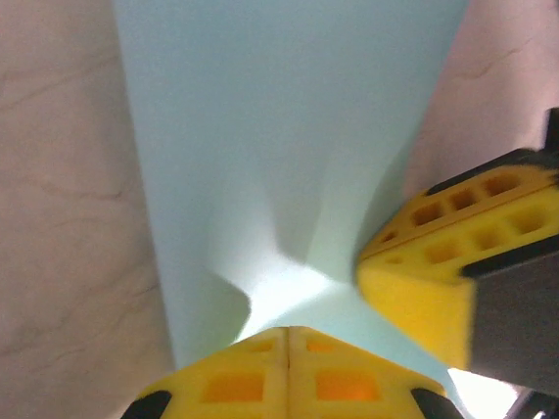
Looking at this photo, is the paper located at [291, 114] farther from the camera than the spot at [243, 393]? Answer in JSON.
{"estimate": true}
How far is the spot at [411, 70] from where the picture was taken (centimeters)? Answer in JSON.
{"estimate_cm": 12.6}
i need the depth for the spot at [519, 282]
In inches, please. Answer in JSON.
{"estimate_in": 3.7}
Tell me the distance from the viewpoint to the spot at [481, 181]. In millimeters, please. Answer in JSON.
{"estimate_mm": 123}
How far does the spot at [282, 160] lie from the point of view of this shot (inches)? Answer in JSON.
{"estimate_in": 4.0}
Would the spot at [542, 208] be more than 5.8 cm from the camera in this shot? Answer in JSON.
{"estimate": true}
